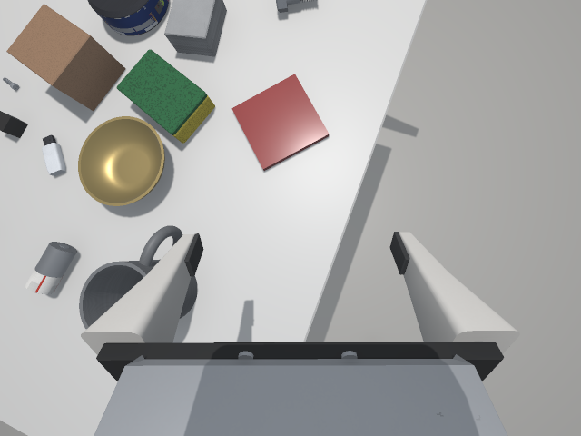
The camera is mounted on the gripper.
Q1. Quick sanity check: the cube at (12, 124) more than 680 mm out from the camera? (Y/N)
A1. N

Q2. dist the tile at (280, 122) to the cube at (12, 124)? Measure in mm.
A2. Estimated: 315 mm.

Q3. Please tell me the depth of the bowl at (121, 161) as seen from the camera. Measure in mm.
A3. Around 325 mm.

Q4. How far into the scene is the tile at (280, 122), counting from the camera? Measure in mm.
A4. That's 307 mm.

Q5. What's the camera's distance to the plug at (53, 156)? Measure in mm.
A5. 329 mm from the camera.

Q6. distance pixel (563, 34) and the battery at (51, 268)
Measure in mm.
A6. roughly 1551 mm

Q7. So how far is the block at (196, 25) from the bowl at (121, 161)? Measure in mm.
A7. Close to 169 mm.

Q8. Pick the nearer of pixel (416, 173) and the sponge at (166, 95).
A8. The sponge at (166, 95).

